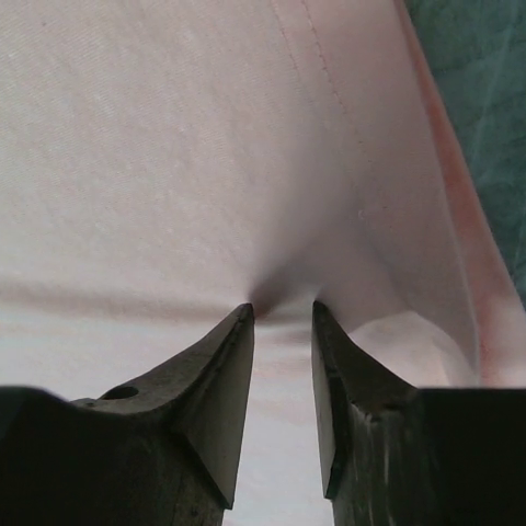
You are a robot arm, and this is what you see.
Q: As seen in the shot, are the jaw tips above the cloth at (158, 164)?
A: no
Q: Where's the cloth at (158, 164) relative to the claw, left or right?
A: left
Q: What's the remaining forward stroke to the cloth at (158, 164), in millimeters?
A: 18 mm
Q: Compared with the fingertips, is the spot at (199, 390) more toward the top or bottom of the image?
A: bottom
